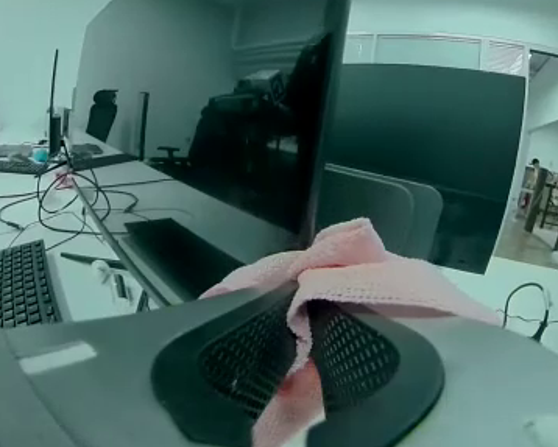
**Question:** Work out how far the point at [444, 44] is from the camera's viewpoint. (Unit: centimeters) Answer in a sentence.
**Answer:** The estimated depth of the point at [444, 44] from the camera is 155.3cm.

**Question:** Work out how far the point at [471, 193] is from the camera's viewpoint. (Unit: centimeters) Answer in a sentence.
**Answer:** The estimated depth of the point at [471, 193] from the camera is 33.2cm.

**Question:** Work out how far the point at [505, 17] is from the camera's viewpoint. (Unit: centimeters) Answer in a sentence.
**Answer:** The estimated depth of the point at [505, 17] from the camera is 107.9cm.

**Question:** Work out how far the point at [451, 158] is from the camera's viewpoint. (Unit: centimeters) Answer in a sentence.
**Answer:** The estimated depth of the point at [451, 158] from the camera is 34.0cm.

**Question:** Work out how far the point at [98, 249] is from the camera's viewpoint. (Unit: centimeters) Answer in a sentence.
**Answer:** The estimated depth of the point at [98, 249] from the camera is 45.2cm.

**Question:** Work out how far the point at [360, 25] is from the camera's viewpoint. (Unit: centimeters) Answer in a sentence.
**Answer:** The estimated depth of the point at [360, 25] from the camera is 196.6cm.

